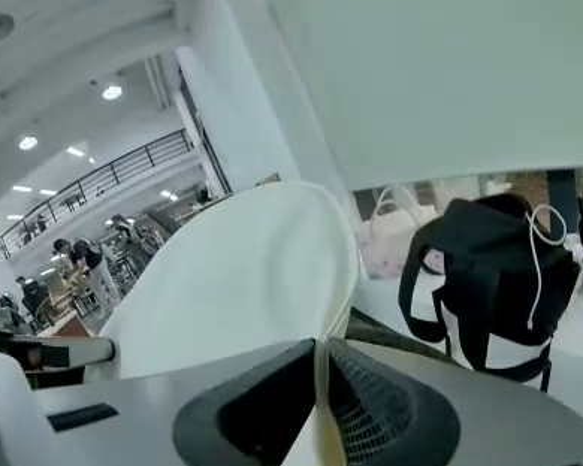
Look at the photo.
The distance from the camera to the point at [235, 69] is 112.3 cm.
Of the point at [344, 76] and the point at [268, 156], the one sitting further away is the point at [268, 156].
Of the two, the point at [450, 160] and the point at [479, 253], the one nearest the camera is the point at [479, 253].
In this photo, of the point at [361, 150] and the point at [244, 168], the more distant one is the point at [244, 168].
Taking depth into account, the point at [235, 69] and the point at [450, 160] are 120.4 cm apart.
